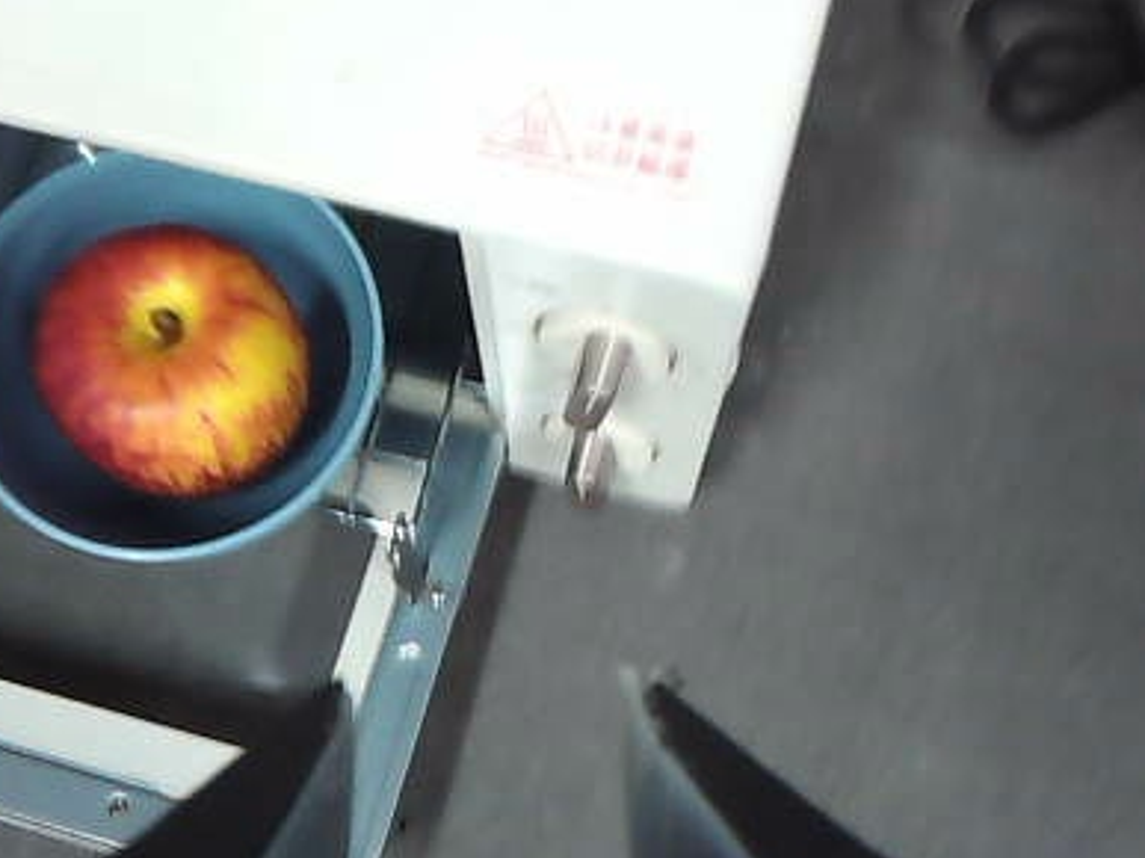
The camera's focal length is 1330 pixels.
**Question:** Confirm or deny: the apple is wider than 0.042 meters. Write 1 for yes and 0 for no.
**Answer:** 1

